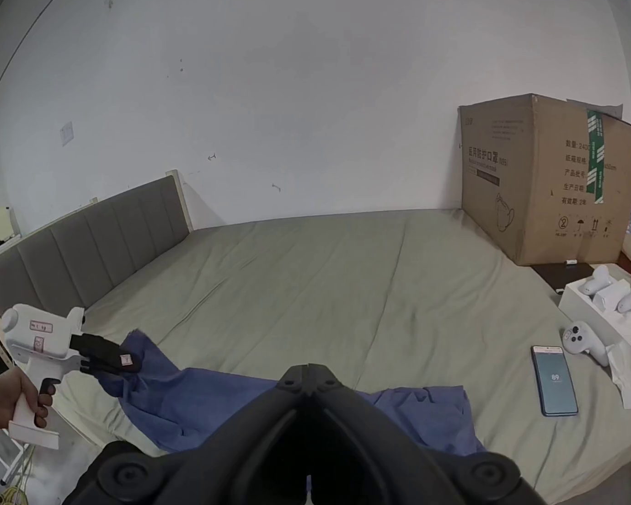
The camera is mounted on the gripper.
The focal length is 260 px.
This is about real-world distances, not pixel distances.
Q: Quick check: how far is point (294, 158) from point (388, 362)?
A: 1047 millimeters
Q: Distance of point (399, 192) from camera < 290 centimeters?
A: yep
